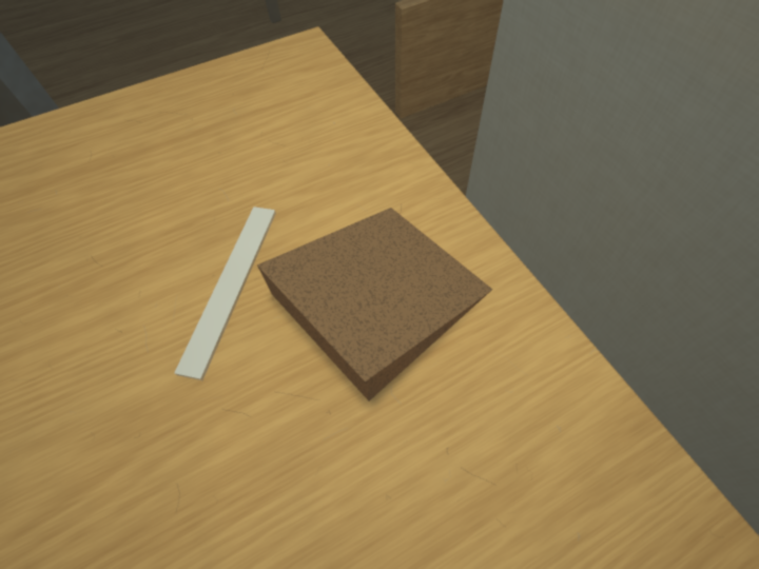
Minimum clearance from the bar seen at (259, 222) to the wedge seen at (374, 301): 24 mm
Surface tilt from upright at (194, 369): 90 degrees
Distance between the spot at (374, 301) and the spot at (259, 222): 137 mm
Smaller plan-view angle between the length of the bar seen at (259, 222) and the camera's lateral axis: 78 degrees
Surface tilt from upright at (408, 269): 72 degrees
